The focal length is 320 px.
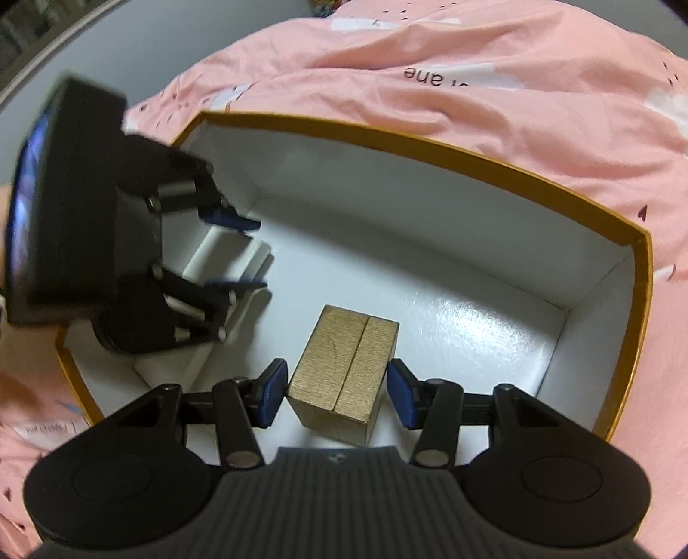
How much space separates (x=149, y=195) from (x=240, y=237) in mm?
115

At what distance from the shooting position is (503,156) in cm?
23.9

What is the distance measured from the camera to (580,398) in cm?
11.0

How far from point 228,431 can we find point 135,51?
1.50 metres

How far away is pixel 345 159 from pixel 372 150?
0.083 feet

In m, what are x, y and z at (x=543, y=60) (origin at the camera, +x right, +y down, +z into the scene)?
(0.243, -0.272, 0.249)

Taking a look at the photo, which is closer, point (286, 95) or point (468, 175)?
point (468, 175)

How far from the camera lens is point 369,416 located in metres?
0.13

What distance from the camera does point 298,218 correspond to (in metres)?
0.28

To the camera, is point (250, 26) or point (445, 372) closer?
point (445, 372)

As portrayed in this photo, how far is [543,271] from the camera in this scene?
6.53 inches

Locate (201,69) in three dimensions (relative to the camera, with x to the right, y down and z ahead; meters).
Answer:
(-0.245, -0.397, 0.441)

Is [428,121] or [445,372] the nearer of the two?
[445,372]

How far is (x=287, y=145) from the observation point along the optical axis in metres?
0.20

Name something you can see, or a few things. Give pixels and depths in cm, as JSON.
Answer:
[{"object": "brown box", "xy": [344, 378], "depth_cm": 14.0}, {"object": "pink bedspread", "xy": [494, 56], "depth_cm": 28.7}]

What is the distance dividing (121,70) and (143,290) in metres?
1.37

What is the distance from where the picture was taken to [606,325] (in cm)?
11.2

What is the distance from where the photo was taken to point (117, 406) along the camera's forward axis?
0.17 meters
